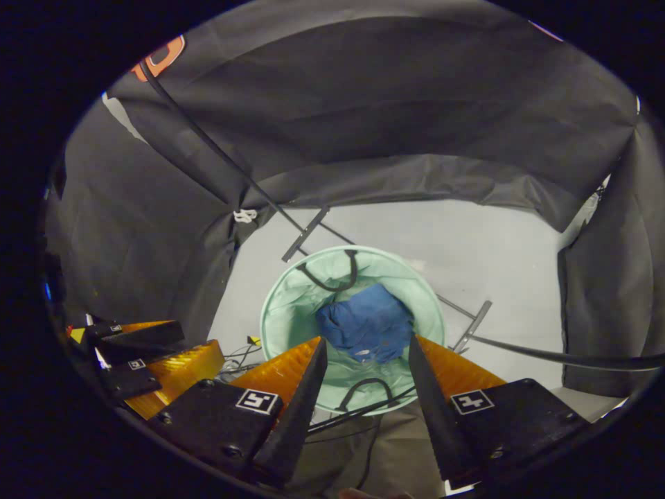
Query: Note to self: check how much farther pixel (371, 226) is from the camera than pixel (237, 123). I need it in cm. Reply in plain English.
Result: Measured from the camera, pixel (371, 226) sits behind pixel (237, 123) by 45.9 cm.
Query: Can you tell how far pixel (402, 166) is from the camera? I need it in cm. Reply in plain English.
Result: Relative to the camera, pixel (402, 166) sits at a depth of 87.2 cm.
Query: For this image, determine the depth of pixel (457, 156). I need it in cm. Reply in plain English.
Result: From the lens, pixel (457, 156) is about 75.5 cm away.
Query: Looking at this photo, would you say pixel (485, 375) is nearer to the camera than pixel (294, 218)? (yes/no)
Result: Yes
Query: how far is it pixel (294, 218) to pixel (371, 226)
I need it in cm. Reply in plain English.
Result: The actual distance between pixel (294, 218) and pixel (371, 226) is close to 48.0 cm.
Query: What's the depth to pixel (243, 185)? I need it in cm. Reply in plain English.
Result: From the viewpoint of this photo, pixel (243, 185) is 108.0 cm away.
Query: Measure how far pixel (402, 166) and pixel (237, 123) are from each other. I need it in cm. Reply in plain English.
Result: Straight-line distance, pixel (402, 166) to pixel (237, 123): 66.7 cm.
